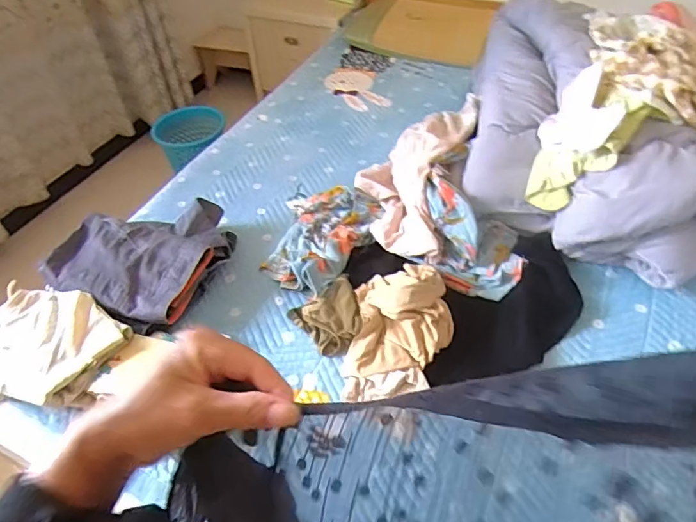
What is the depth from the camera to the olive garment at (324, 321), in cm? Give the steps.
Edges: (290, 319), (349, 280)
Actual size parallel to the image plane ≈ 14.9 cm
Apparent size = √((349 - 290)² + (319 - 280)²) = 71 px
Focal length ≈ 500 px
Distance from the camera = focal length × actual size / apparent size = 500 × 14.9 / 71 = 104.9 cm
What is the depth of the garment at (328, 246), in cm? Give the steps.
Edges: (343, 186), (300, 291)
Actual size parallel to the image plane ≈ 27.7 cm
Apparent size = √((343 - 300)² + (291 - 186)²) = 113 px
Distance from the camera = focal length × actual size / apparent size = 500 × 27.7 / 113 = 122.6 cm
